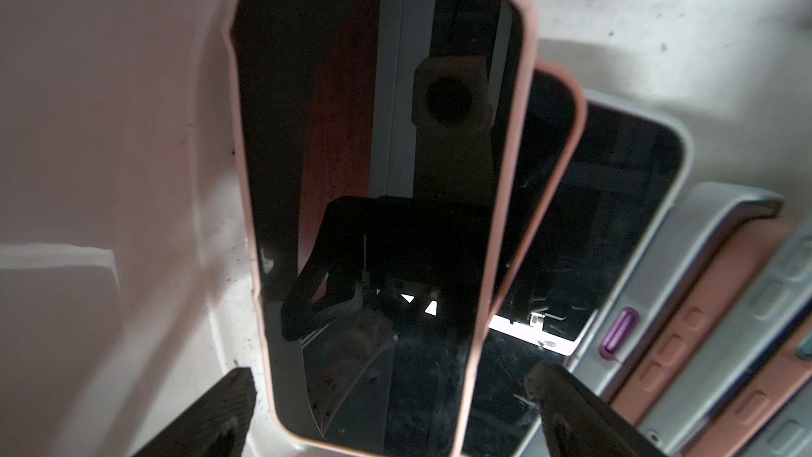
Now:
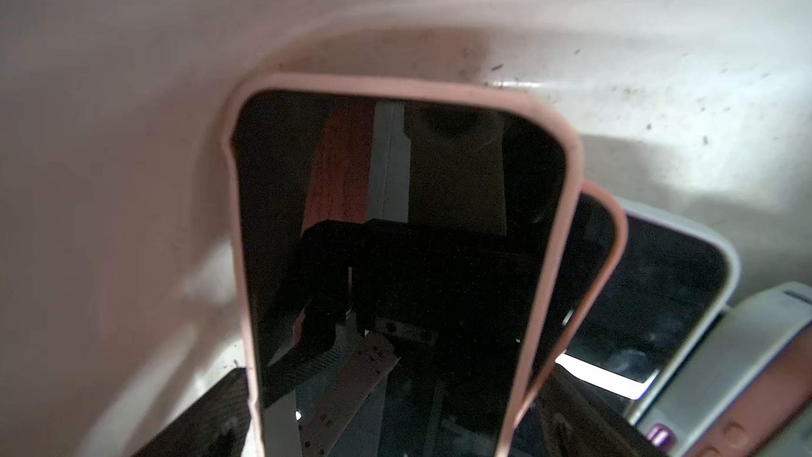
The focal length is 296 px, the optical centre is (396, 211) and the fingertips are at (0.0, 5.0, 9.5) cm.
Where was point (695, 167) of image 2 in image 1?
[656, 74]
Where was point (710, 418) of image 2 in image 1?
[667, 289]
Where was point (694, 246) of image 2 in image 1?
[652, 132]
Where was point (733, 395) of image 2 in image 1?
[685, 265]
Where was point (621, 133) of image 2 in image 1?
[586, 39]
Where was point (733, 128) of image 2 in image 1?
[688, 35]
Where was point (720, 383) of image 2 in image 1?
[675, 257]
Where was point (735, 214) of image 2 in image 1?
[695, 122]
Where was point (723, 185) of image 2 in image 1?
[683, 93]
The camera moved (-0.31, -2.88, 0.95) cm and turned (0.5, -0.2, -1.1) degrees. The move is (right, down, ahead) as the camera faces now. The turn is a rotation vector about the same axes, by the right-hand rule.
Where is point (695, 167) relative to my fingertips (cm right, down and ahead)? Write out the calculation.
Match in image 1: (656, 74)
Lens distortion: small
Without the rotation = (656, 74) rotated by (-0.5, 0.2, 1.1) degrees = (659, 82)
Disparity in y = 82 - 167 = -85 px
Pixels from centre = 82 - 211 = -129 px
Depth = (focal length · move down - pixels from centre · move ahead) / disparity = (296 · (-2.88) - (-129) · 0.95) / (-85) = (-852.48 - (-122.55)) / (-85) = -729.93 / (-85) = 8.6 cm
Right of the camera = (x - centre x) · depth / focal length = (695 - 396) · 8.6 / 296 = 8.7 cm
Down from the camera = (y - centre y) · depth / focal length = (167 - 211) · 8.6 / 296 = -1.3 cm
From the fingertips = (right, down, depth) - fingertips = (8.7, -1.3, 8.6) - (0.0, 5.0, 9.5) = (8.7, -6.3, -0.9) cm
Would the fingertips close on that exact spot? no
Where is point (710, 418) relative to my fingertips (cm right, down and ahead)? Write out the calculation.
Match in image 1: (667, 289)
Lens distortion: small
Without the rotation = (667, 289) rotated by (-0.5, 0.2, 1.1) degrees = (668, 297)
Disparity in y = 297 - 418 = -121 px
Pixels from centre = 297 - 211 = 86 px
Depth = (focal length · move down - pixels from centre · move ahead) / disparity = (296 · (-2.88) - 86 · 0.95) / (-121) = (-852.48 - 81.7) / (-121) = -934.18 / (-121) = 7.7 cm
Right of the camera ≈ 8.2 cm
Down from the camera ≈ 5.1 cm
From the fingertips = (right, down, depth) - fingertips = (8.2, 5.1, 7.7) - (0.0, 5.0, 9.5) = (8.2, 0.1, -1.8) cm
Would the fingertips close on that exact spot? no
